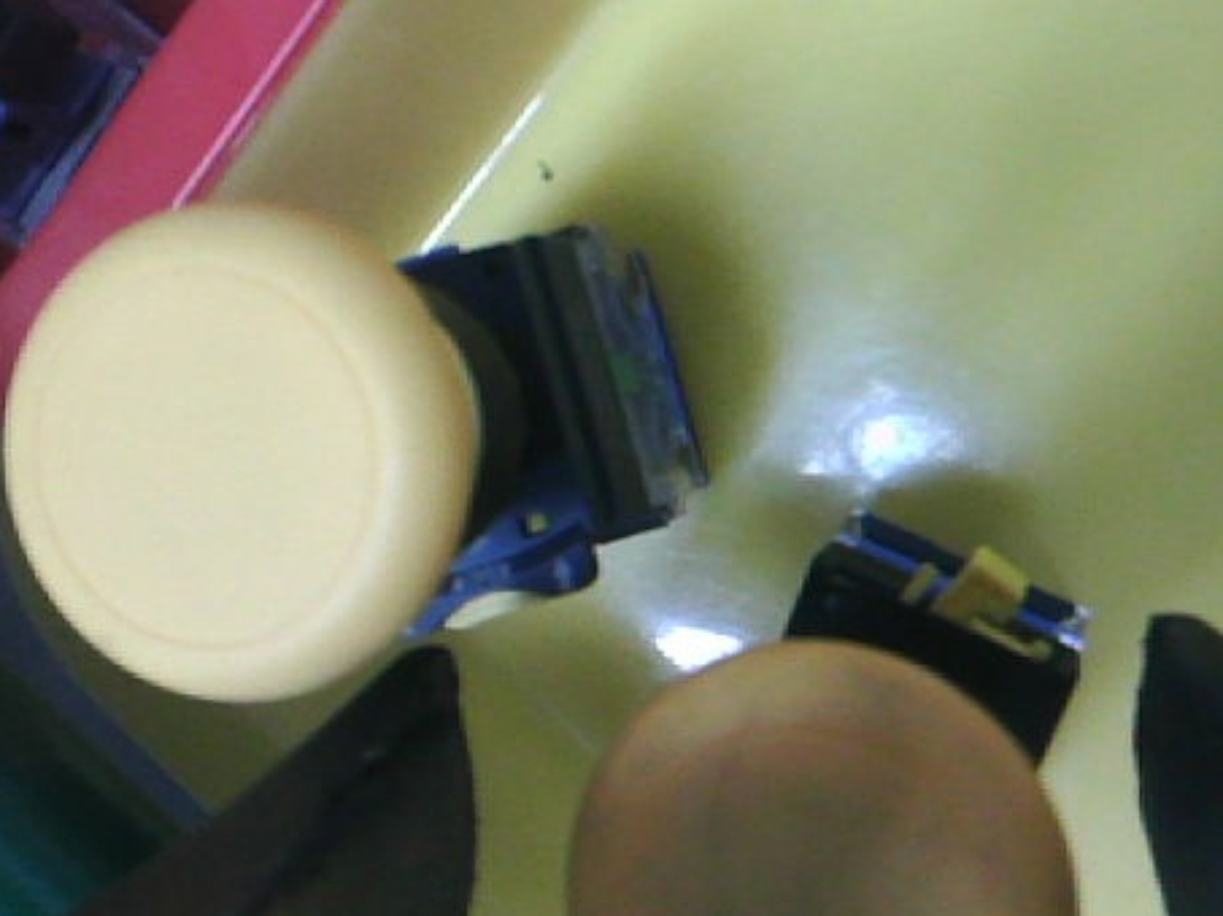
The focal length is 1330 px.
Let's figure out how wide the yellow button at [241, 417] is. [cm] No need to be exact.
~4 centimetres.
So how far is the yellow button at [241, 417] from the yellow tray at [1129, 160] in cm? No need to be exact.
~11 centimetres.
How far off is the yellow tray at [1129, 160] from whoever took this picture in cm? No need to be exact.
~17 centimetres.
